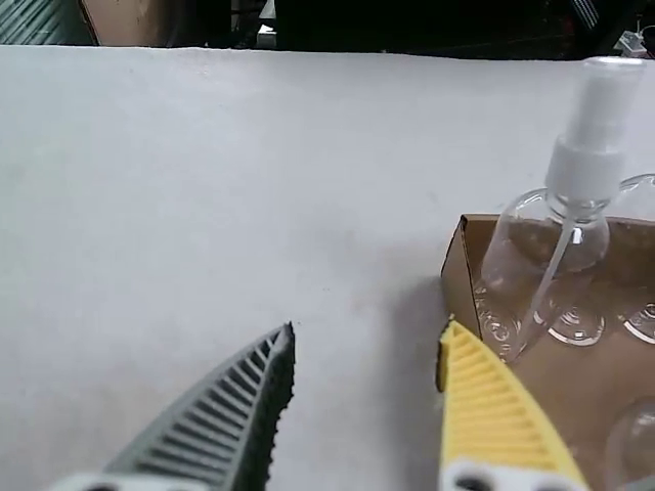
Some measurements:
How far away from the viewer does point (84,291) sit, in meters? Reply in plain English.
The range from the camera to point (84,291) is 0.261 metres.
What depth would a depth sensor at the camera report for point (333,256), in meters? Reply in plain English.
From where the picture was taken, point (333,256) is about 0.282 metres away.
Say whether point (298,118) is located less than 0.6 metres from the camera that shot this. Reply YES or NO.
YES
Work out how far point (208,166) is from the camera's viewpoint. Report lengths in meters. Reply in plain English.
The estimated depth of point (208,166) from the camera is 0.326 metres.
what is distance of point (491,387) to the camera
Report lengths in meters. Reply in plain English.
Point (491,387) lies at roughly 0.102 metres from the camera.
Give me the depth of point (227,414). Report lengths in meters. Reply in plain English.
Seen from the camera, point (227,414) lies at a depth of 0.093 metres.
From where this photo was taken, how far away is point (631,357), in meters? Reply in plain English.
The range from the camera to point (631,357) is 0.248 metres.
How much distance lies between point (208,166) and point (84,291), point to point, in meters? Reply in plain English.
Between point (208,166) and point (84,291), the distance is 0.117 metres.
